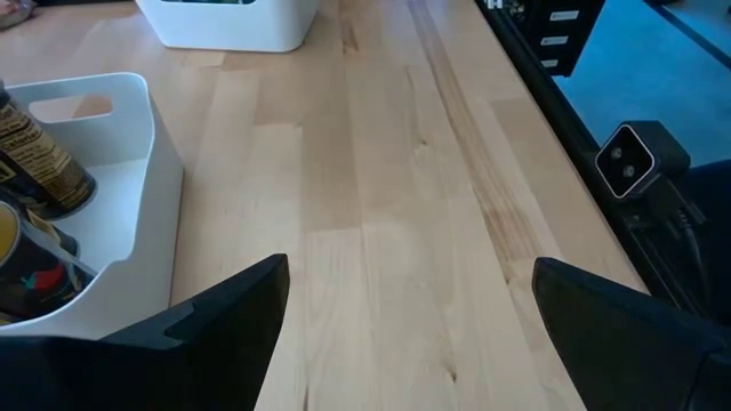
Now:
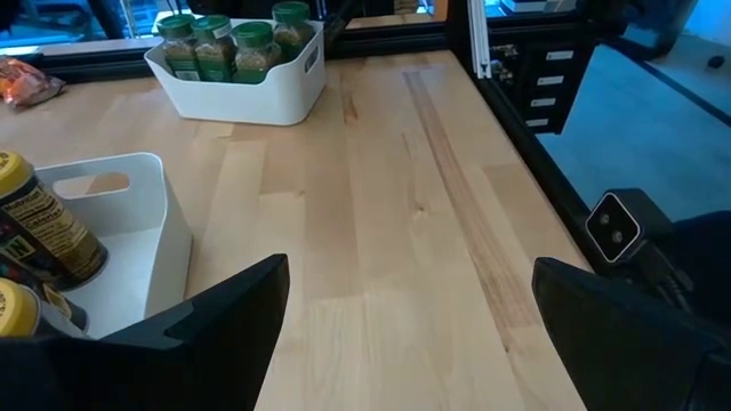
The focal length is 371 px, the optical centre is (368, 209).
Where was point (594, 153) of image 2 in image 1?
[599, 104]
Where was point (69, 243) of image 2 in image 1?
[51, 169]
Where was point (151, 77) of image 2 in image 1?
[131, 2]
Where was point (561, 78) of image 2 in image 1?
[576, 13]
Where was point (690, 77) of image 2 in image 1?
[708, 23]
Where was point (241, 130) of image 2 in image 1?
[232, 59]
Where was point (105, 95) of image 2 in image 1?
[82, 19]
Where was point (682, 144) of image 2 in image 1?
[690, 96]
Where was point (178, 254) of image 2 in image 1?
[169, 183]
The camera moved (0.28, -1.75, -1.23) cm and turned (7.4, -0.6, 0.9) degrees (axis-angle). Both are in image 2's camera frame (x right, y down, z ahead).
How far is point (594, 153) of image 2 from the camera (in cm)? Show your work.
Same point in image 1: (599, 104)
Lens distortion: small
With the camera's turn undone = (599, 104) rotated by (-7.4, 0.6, -0.9) degrees = (597, 150)
Shift in x = 597 - 594 = 3 px, too small to triangulate
Depth ~ 173.7 cm
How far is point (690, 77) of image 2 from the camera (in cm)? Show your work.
Same point in image 1: (708, 23)
Lens distortion: small
With the camera's turn undone = (708, 23) rotated by (-7.4, 0.6, -0.9) degrees = (694, 73)
Shift in x = 694 - 690 = 4 px, too small to triangulate
Depth ~ 219.9 cm
